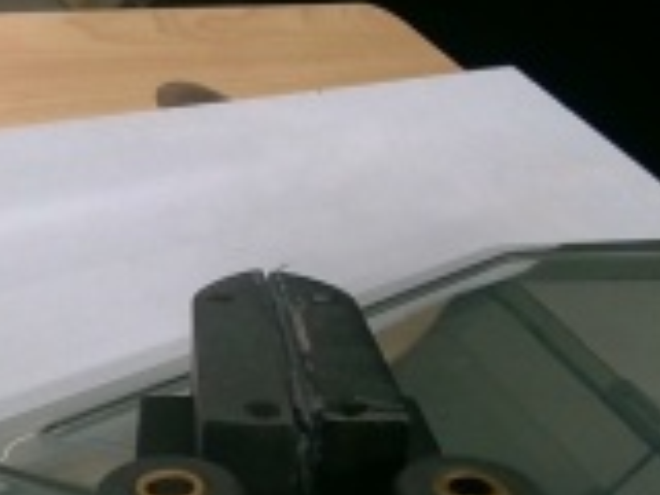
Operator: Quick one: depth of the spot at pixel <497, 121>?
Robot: 0.51 m
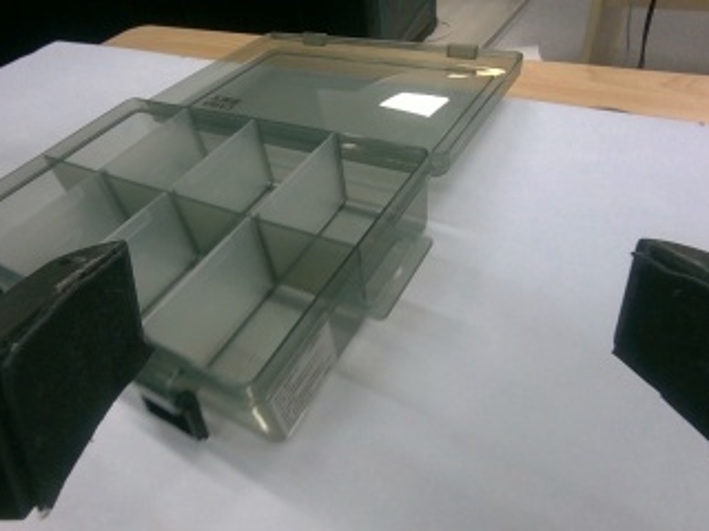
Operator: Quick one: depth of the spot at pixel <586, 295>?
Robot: 0.20 m
